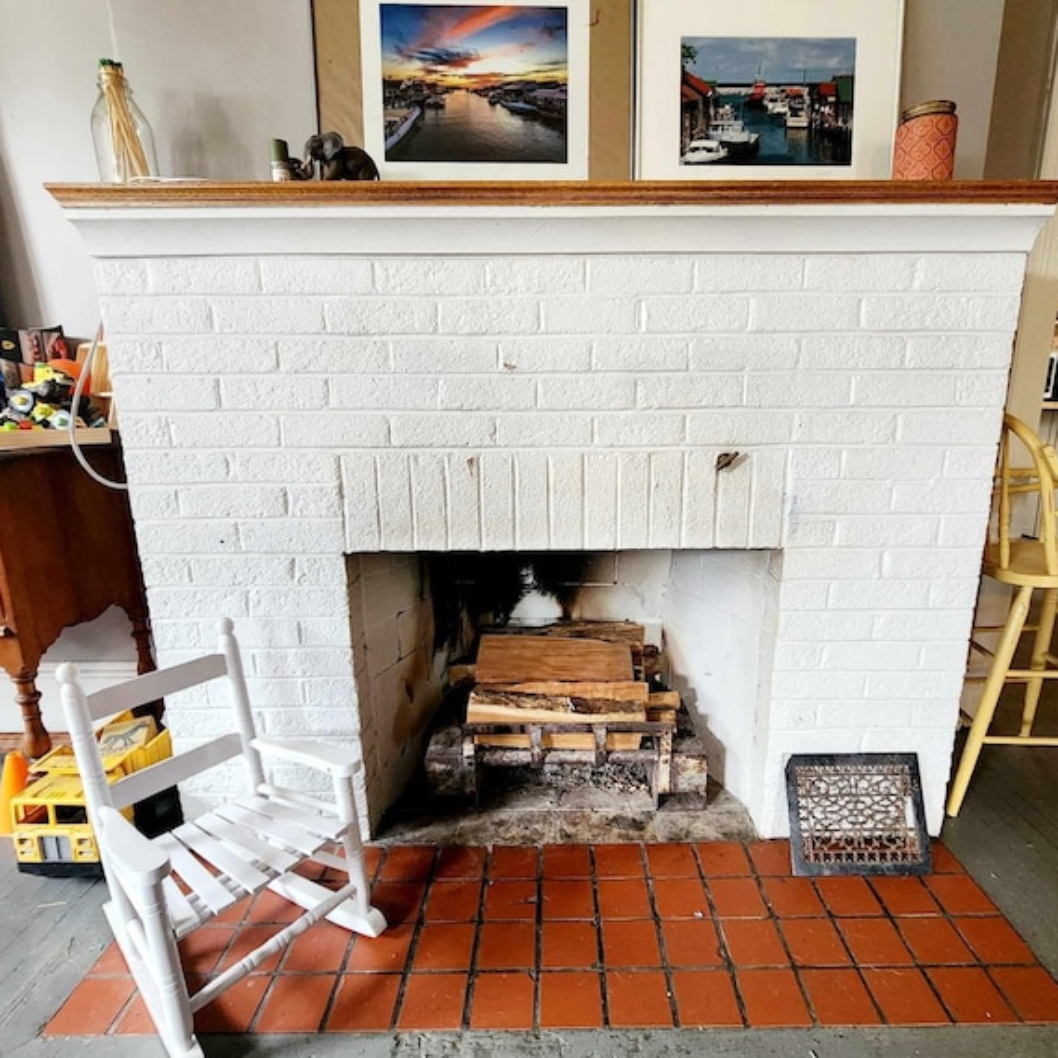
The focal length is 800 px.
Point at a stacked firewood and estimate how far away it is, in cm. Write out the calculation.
Pixel: (568, 683)
Edge pixels: (473, 688), (675, 692)
Apparent size = √((675 - 473)² + (692 - 688)²) = 202 px
Physical size ≈ 42.5 cm
Distance from the camera = focal length · physical size / apparent size = 800 · 42.5 / 202 = 168.3 cm
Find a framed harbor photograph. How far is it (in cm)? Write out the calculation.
Pixel: (767, 82)
Edge pixels: (638, 86), (899, 77)
Apparent size = √((899 - 638)² + (86 - 77)²) = 261 px
Physical size ≈ 50.7 cm
Distance from the camera = focal length · physical size / apparent size = 800 · 50.7 / 261 = 155.4 cm
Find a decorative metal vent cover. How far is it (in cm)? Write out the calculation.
Pixel: (856, 815)
Edge pixels: (787, 796), (926, 833)
Apparent size = √((926 - 787)² + (833 - 796)²) = 144 px
Physical size ≈ 26.9 cm
Distance from the camera = focal length · physical size / apparent size = 800 · 26.9 / 144 = 149.4 cm
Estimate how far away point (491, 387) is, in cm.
133.8
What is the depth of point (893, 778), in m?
1.50
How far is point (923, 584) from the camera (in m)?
1.43
